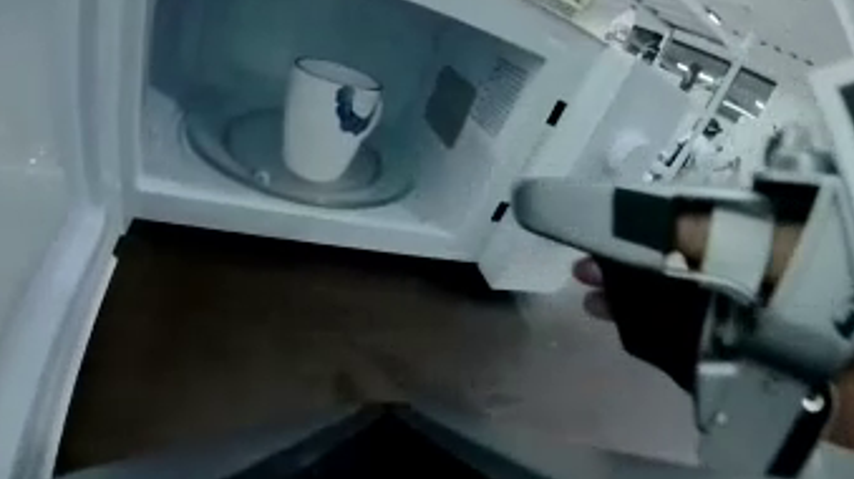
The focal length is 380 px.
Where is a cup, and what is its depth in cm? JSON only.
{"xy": [328, 119], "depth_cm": 28.0}
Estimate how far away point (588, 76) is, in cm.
26.1
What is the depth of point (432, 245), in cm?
33.6
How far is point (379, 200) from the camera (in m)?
0.34
